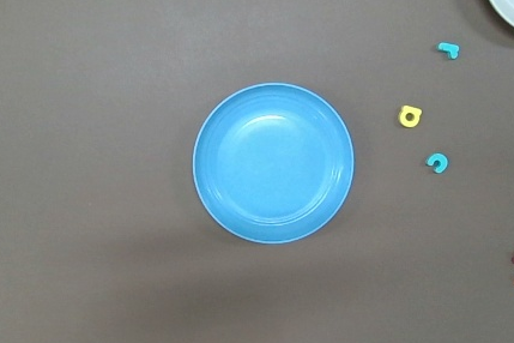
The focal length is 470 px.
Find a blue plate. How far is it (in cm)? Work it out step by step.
Pixel: (273, 160)
Endpoints: (193, 163), (352, 163)
Size in the image = 352 − 193 = 159 px
True size ≈ 19.6 cm
Depth = focal length × true size ÷ size in the image = 470 × 19.6 ÷ 159 = 57.9 cm
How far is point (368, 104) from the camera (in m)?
0.58
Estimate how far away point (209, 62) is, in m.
0.57
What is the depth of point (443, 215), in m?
0.60
